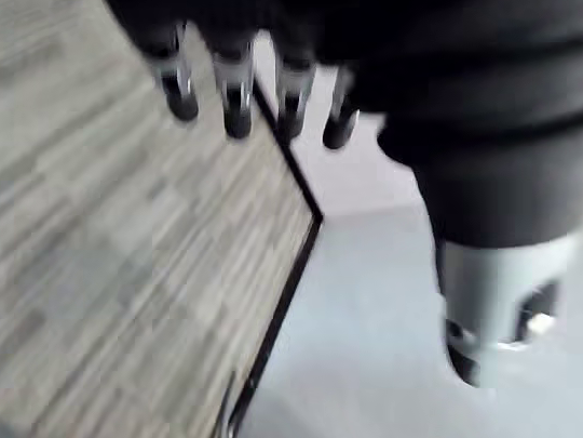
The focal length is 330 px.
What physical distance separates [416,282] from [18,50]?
1129 mm

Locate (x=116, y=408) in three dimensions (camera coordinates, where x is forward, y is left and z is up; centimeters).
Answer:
(57.2, 31.6, -34.0)

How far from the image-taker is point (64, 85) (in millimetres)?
649

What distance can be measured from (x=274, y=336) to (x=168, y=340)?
0.373 metres

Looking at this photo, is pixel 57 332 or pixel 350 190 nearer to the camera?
pixel 57 332

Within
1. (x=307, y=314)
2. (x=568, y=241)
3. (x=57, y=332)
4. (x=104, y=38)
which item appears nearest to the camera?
(x=568, y=241)

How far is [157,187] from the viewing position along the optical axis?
762 millimetres

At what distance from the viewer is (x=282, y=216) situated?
3.874ft

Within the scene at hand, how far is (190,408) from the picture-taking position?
69.1cm

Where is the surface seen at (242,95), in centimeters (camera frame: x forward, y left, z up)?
(14.3, 2.1, 5.1)

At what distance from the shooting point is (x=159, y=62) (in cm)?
12.8

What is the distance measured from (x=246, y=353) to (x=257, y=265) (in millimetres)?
256

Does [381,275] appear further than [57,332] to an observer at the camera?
Yes

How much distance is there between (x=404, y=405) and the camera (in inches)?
30.57

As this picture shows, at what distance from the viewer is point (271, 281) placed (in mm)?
1035

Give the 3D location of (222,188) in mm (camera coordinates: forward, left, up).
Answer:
(947, 197, 84)

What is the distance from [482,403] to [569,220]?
82.9cm

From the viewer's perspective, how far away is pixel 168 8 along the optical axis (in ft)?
0.283

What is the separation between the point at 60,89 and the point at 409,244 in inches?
43.95

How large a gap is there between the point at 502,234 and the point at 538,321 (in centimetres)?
4.1

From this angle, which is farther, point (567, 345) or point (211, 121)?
point (211, 121)

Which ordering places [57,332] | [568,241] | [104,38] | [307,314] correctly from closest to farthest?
[568,241]
[57,332]
[104,38]
[307,314]

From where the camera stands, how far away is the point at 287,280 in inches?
43.92
